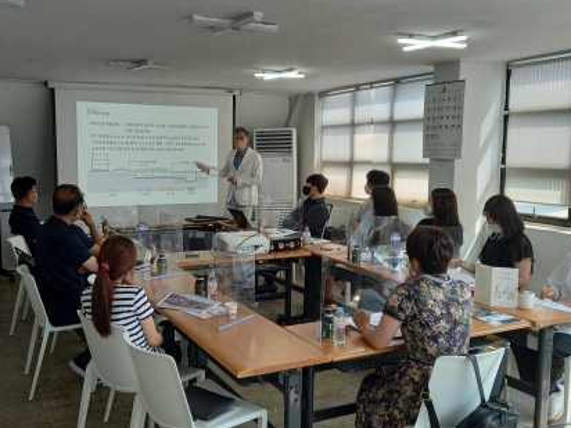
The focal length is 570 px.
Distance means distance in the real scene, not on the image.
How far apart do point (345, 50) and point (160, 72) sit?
2373 millimetres

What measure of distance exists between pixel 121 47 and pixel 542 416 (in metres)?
4.22

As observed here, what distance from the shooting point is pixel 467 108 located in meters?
5.94

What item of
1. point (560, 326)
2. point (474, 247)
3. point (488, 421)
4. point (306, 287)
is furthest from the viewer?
point (474, 247)

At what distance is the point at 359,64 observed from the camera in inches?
240

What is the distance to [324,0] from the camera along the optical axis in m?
3.46

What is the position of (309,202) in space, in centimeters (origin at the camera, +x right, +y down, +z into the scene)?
(24, -11, 584)

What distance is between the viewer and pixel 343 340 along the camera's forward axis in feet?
8.42

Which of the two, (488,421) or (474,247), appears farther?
(474,247)

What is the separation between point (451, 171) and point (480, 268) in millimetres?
2930

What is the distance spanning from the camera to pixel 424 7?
3.68m

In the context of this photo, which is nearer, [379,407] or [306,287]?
[379,407]

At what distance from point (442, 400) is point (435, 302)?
1.29 feet

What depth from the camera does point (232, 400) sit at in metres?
2.43

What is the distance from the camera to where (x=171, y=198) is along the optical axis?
8036 millimetres

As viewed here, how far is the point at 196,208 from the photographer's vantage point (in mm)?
8330

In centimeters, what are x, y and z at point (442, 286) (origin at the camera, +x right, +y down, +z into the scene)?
(65, 30, 243)

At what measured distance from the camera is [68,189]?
139 inches

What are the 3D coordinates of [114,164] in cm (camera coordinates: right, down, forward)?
(-234, -68, 755)

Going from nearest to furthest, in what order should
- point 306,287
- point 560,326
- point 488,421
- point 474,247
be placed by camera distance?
1. point 488,421
2. point 560,326
3. point 306,287
4. point 474,247

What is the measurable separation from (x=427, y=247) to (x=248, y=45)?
3.12 metres

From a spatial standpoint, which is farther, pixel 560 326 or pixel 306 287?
pixel 306 287

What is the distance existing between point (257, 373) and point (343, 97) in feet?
21.6
